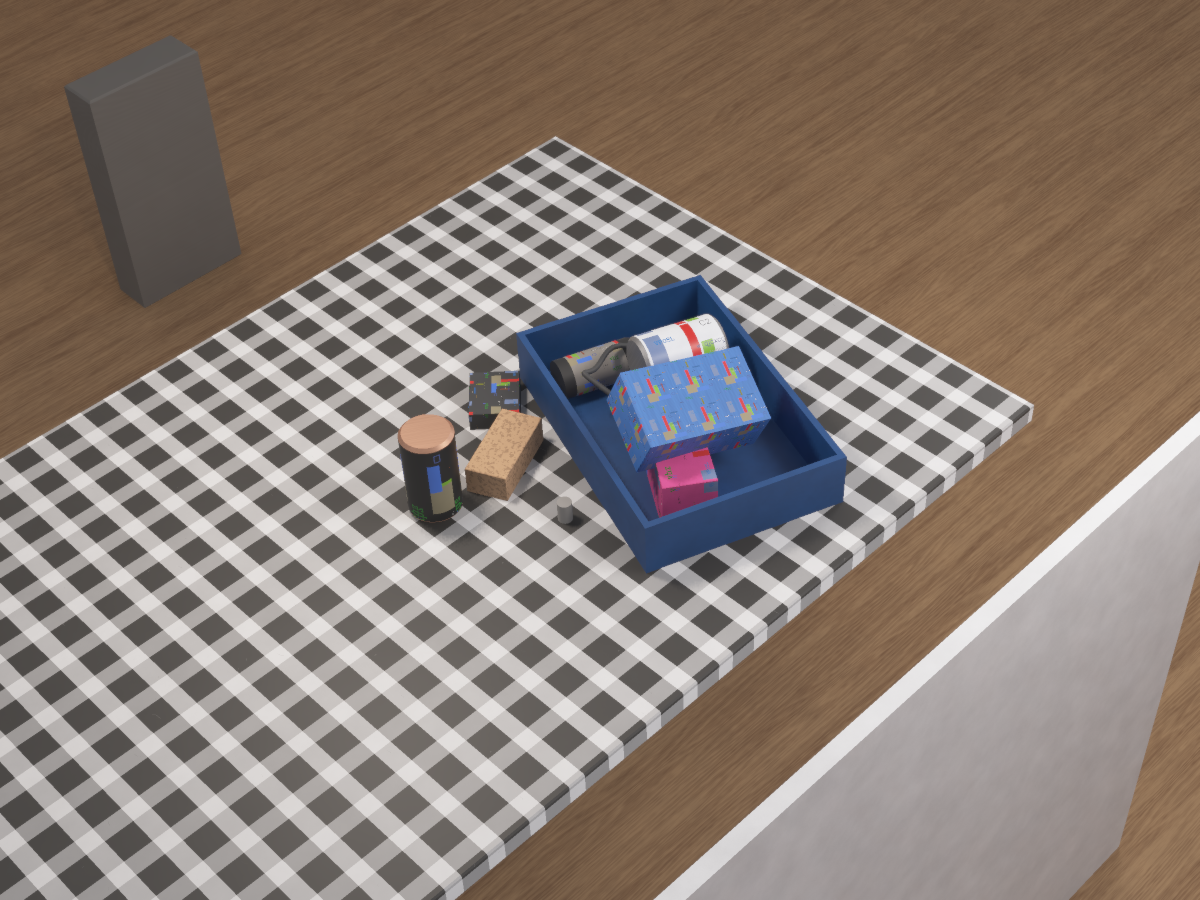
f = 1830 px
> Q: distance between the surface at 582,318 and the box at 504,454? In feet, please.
0.8 feet
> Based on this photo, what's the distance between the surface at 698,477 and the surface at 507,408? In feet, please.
1.0 feet
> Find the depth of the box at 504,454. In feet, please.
7.2 feet
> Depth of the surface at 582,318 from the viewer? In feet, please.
7.6 feet
